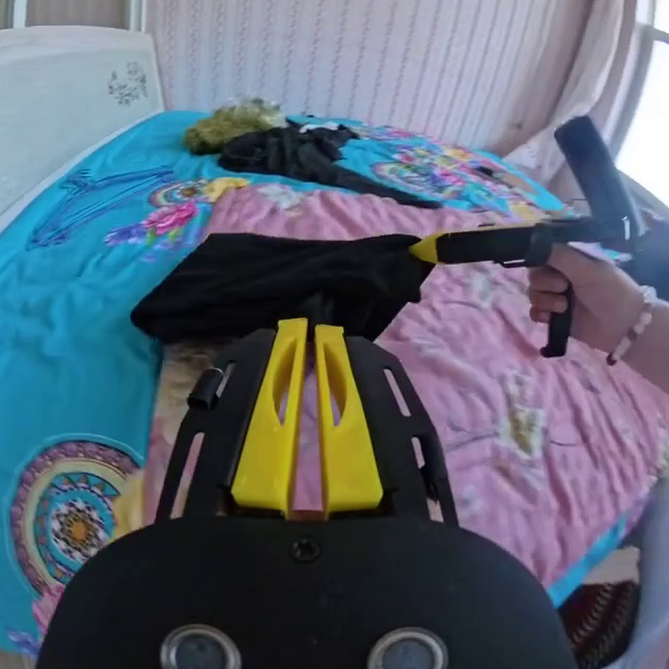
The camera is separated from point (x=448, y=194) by 101.4cm.
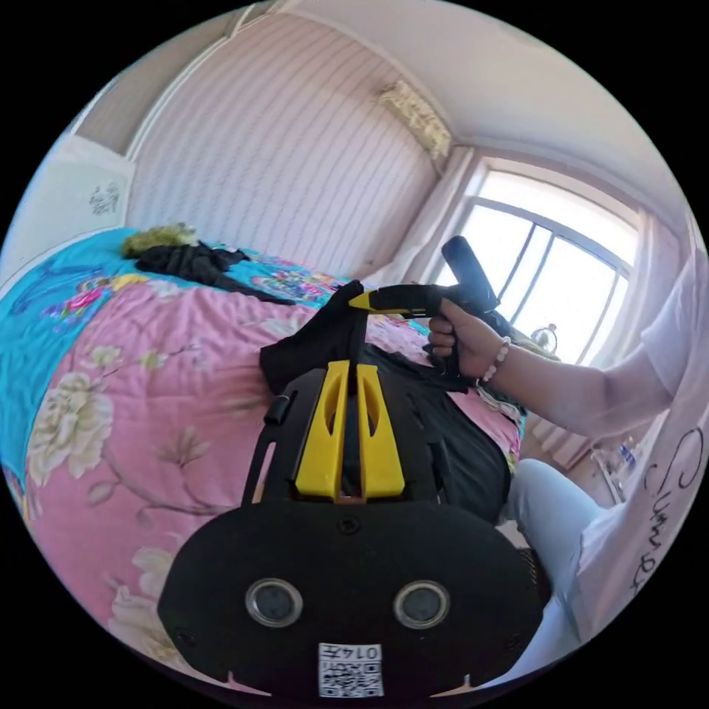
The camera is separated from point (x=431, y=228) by 227.9cm.
